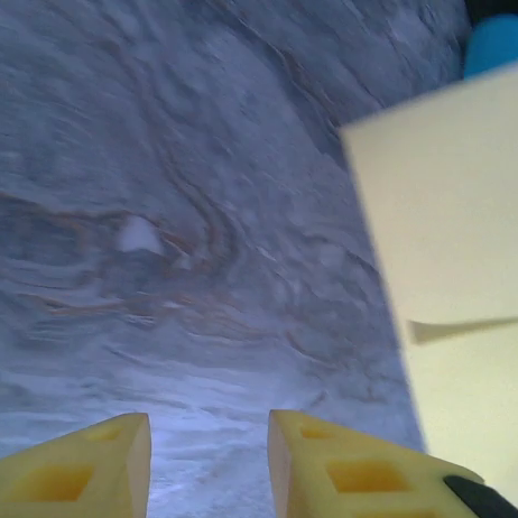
How much distance separates the camera from the paper at (x=453, y=167)?
[A] 182 mm
[B] 105 mm
Answer: A
how much do we shift the wrist sideways to center the fingers on the paper at (x=453, y=167)
[A] right 103 mm
[B] left 103 mm
Answer: A
